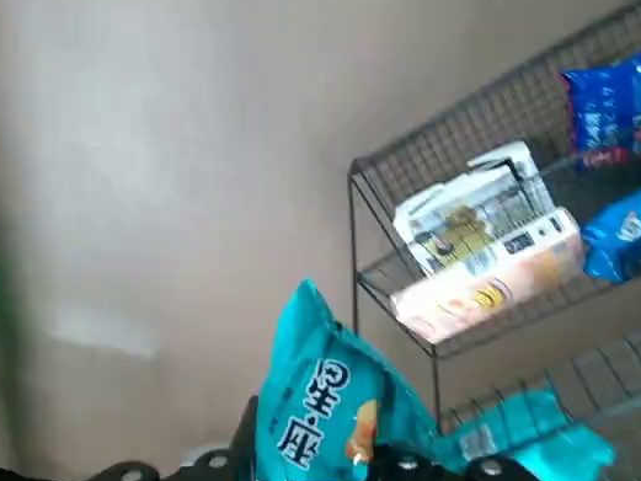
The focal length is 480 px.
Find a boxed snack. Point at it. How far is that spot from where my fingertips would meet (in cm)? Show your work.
Where the fingertips would meet: at (312, 418), depth ≈ 15.6 cm
Boxed snack: at (535, 258), depth ≈ 36.3 cm
Ahead = object depth - fingertip depth = 36.3 - 15.6 = 20.7 cm
Right of the fingertips ≈ 15.9 cm
Down from the fingertips ≈ -4.9 cm
Total distance = sqrt(ahead^2 + right^2 + down^2) = sqrt(20.7^2 + 15.9^2 + (-4.9)^2) = 26.6 cm
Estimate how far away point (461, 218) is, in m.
0.503
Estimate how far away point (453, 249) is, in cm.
52.5
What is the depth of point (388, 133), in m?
0.539
